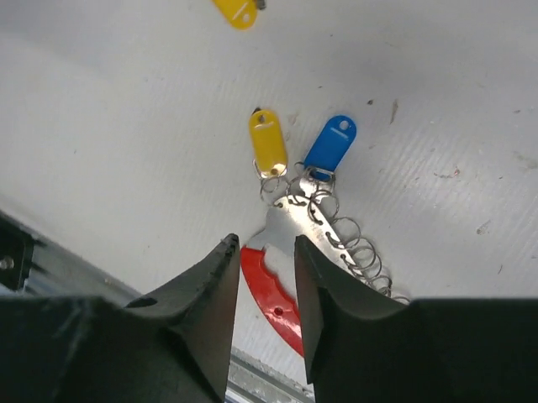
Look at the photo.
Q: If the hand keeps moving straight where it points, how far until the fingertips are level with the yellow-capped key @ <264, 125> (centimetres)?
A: approximately 11.5cm
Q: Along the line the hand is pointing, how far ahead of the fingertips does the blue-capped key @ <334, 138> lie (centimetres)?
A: approximately 9.7cm
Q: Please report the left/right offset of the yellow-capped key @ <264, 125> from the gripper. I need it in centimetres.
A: left: 0.3cm
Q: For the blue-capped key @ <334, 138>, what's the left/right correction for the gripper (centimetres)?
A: right: 4.6cm
